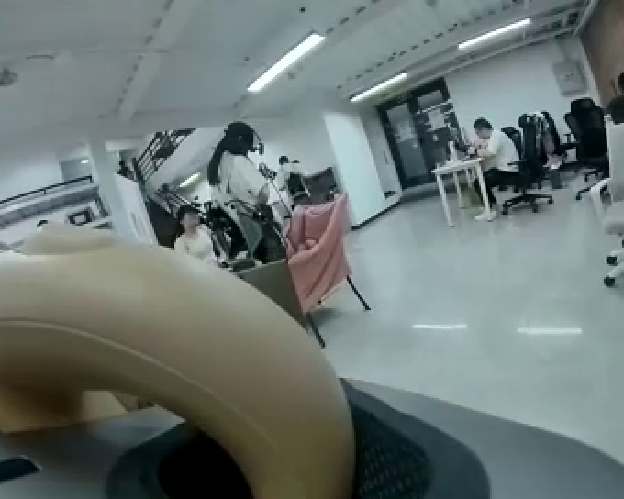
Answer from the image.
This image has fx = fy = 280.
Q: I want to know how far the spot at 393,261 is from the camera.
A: Its depth is about 281.4 centimetres.
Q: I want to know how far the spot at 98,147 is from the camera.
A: Its depth is about 292.3 centimetres.
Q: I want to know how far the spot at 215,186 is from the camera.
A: Its depth is about 154.3 centimetres.
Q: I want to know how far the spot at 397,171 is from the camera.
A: Its depth is about 505.7 centimetres.
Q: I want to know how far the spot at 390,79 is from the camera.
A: Its depth is about 431.2 centimetres.
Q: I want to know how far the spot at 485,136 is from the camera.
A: Its depth is about 291.8 centimetres.
